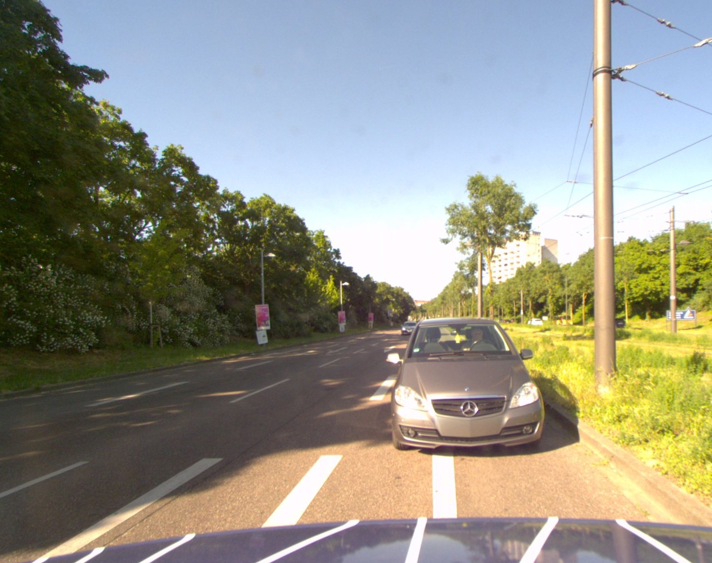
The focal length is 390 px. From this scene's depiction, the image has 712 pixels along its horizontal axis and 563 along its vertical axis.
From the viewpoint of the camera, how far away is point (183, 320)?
80.8 ft

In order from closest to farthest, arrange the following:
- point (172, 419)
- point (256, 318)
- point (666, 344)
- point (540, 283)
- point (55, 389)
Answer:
point (172, 419), point (55, 389), point (666, 344), point (256, 318), point (540, 283)

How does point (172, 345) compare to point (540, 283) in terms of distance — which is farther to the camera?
point (540, 283)

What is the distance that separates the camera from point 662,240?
170 feet

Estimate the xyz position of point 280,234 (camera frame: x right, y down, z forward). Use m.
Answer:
(-5.11, -3.24, 30.17)

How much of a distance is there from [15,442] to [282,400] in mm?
4158

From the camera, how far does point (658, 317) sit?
143 feet

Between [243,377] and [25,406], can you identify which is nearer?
[25,406]

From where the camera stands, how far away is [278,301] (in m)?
40.5

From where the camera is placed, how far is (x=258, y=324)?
2623 centimetres

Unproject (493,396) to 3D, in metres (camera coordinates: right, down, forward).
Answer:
(1.51, 1.24, 3.90)

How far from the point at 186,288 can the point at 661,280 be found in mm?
49343

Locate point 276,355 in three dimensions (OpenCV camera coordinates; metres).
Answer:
(-4.10, 4.12, 21.97)

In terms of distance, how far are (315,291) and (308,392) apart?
32661mm

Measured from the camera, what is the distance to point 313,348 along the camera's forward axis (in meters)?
26.1

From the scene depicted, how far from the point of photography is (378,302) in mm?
73592

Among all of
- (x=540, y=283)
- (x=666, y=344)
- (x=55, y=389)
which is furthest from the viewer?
(x=540, y=283)

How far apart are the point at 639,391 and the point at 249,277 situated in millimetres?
27496

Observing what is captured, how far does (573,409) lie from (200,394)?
8.66m

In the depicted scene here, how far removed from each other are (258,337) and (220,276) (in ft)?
20.4

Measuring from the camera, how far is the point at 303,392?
9.63 metres

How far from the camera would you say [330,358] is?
1839cm

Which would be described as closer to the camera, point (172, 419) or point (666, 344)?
point (172, 419)
